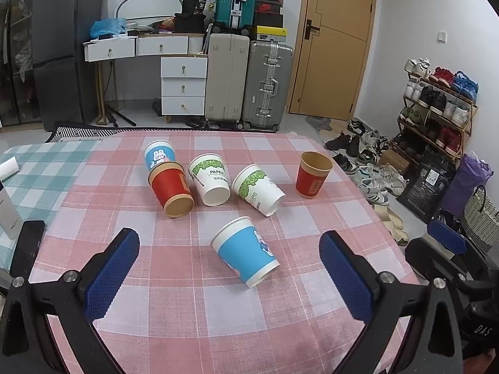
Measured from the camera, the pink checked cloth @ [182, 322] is 0.228 m away.
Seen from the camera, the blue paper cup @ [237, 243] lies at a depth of 0.277 m.
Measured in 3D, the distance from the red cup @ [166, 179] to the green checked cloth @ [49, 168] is 0.588 m.
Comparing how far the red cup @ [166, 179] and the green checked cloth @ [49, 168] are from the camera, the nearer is the red cup.
